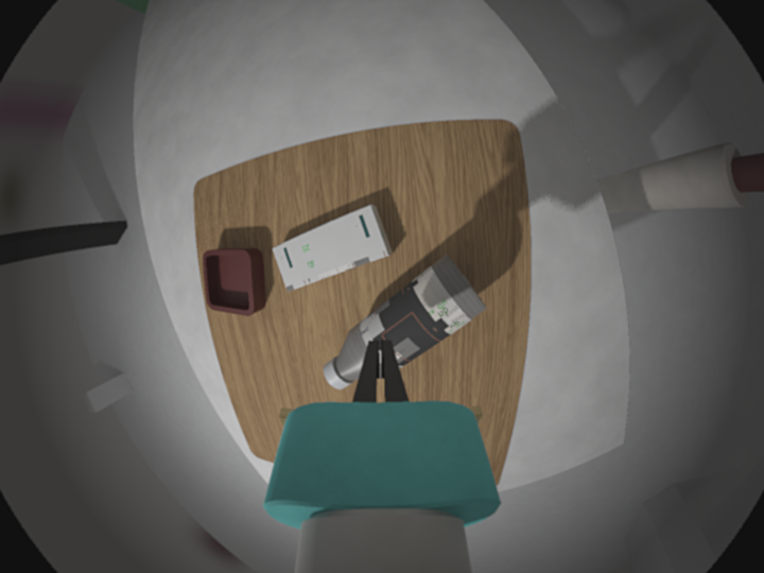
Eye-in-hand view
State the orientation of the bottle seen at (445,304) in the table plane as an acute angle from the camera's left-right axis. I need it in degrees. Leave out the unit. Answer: 40
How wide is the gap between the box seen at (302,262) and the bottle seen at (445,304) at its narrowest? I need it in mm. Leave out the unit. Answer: 29
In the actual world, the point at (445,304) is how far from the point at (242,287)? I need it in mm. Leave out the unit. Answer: 226
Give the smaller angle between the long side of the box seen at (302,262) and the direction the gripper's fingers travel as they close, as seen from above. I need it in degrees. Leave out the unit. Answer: 19
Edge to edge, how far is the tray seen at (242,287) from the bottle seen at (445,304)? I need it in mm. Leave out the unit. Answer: 96
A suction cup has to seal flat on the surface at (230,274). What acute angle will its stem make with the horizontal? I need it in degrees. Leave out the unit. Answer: 90
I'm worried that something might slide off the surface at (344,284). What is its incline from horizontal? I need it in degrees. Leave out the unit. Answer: 0
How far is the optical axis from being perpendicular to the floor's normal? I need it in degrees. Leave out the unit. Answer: 73
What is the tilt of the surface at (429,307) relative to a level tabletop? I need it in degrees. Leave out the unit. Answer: 14
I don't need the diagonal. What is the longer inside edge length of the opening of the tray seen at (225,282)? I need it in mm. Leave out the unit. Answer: 68
